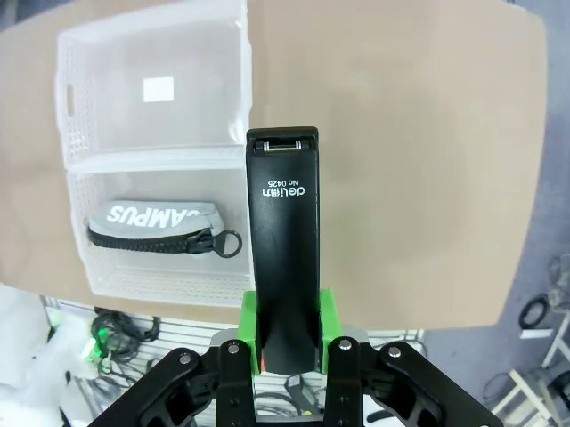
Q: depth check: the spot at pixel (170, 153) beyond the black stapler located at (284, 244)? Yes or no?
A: yes
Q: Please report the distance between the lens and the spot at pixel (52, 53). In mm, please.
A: ~406 mm
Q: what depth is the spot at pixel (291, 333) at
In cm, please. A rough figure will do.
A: ~15 cm
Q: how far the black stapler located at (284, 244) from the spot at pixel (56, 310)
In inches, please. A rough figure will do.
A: ~38 in
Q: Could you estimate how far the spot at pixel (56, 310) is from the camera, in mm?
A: ~761 mm
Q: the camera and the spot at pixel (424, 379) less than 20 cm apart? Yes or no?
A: yes
